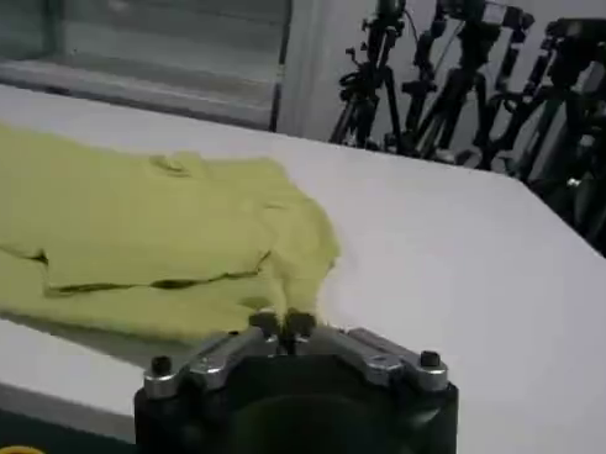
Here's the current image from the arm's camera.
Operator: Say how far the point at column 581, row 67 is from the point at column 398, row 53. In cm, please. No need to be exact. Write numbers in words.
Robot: Fifty-nine centimetres
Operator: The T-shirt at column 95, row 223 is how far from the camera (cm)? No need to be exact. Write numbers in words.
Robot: Thirty-seven centimetres
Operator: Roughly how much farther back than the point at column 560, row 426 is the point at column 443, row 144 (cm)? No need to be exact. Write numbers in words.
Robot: One hundred seven centimetres
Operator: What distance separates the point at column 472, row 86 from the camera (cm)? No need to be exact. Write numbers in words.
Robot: One hundred twenty-four centimetres
